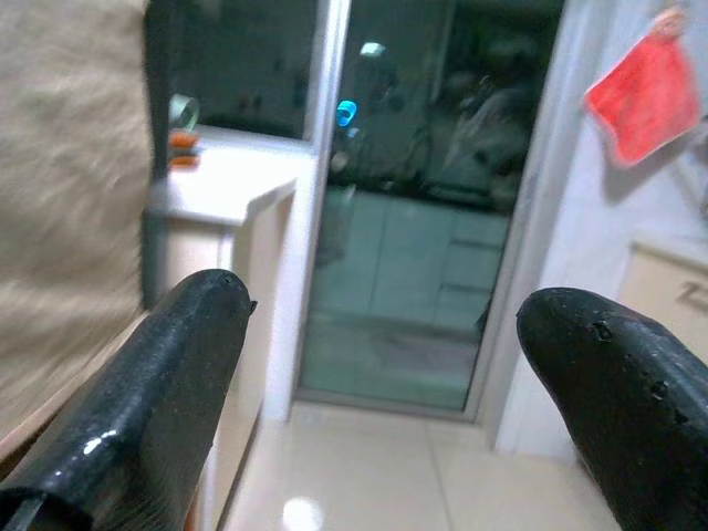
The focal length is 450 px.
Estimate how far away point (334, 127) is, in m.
1.122
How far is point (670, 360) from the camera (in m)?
0.065
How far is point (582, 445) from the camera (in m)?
0.084
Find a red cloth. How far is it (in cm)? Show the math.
Pixel: (645, 95)
Opposite edges: (626, 54), (678, 136)
Size in the image = sqrt((678 - 626)**2 + (136 - 54)**2) = 97 px
Physical size ~ 20.2 cm
Distance = focal length * physical size / size in the image = 450 * 20.2 / 97 = 93.7 cm
